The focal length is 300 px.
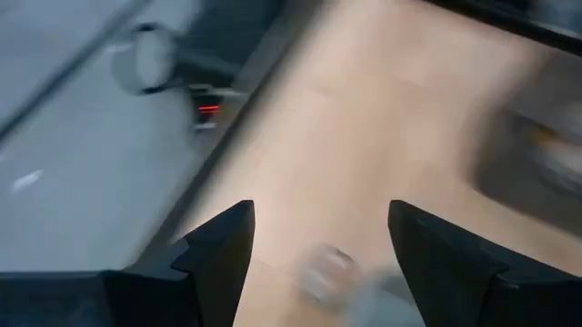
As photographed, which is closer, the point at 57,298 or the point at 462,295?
the point at 57,298

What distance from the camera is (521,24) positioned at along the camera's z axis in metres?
0.407

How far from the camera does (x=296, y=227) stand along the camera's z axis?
0.272 metres

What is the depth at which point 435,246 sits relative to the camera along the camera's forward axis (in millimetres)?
76

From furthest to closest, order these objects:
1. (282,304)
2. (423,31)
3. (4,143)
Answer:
(4,143), (423,31), (282,304)

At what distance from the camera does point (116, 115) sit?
3.636ft

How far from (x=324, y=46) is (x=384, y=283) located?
280mm

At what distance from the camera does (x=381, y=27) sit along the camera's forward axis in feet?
1.286

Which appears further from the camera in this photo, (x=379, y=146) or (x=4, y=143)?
(x=4, y=143)

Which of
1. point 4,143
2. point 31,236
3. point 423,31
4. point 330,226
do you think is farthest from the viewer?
point 4,143

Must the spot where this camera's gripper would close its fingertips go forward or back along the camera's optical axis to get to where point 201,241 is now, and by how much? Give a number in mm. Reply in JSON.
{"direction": "back", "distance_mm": 38}

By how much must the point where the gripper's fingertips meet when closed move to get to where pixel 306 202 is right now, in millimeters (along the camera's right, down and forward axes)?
(2, 15, 173)

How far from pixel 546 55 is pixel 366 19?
0.814 feet

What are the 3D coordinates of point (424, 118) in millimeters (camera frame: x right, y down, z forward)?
(150, -55, 336)

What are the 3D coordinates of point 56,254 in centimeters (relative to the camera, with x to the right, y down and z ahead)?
(-75.2, 28.1, 92.5)

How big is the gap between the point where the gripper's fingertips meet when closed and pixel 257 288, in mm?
166

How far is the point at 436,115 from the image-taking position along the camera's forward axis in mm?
340

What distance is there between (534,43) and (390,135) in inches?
11.01

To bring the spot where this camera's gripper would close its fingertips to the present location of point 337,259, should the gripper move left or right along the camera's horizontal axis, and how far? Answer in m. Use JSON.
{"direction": "right", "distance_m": 0.029}

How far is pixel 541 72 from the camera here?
38.2 cm

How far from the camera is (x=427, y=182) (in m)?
0.303

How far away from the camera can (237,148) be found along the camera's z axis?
0.299 meters

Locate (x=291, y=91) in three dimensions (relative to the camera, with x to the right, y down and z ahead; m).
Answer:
(-0.002, -0.086, 0.335)

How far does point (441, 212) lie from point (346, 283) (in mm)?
121

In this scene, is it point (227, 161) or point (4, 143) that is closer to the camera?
point (227, 161)

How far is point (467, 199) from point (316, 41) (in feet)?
0.832

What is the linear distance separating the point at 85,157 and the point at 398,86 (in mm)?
1113
